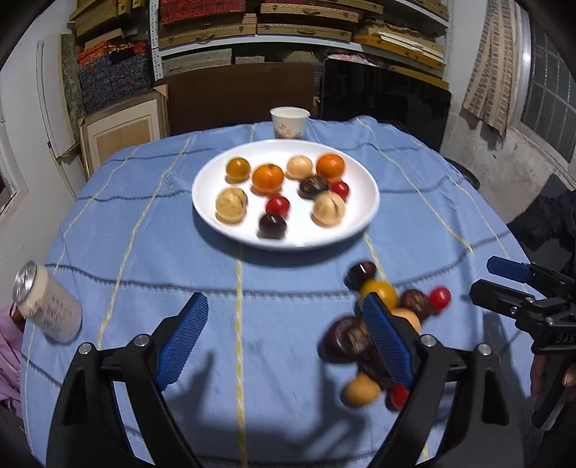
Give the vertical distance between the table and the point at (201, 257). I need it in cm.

About 0.0 centimeters

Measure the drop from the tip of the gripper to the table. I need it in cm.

About 7.7 centimeters

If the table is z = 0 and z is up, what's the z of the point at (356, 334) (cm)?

About 2.2 centimeters

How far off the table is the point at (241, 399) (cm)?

About 0.0 centimeters

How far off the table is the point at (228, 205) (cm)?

About 3.5 centimeters

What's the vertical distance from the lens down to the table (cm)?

About 19.8 centimeters

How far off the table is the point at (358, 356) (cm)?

About 1.7 centimeters

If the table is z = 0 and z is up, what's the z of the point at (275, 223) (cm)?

About 3.1 centimeters

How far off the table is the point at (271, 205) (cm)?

About 2.9 centimeters

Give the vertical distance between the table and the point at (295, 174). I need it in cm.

About 1.7 centimeters

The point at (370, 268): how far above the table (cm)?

About 2.6 centimeters

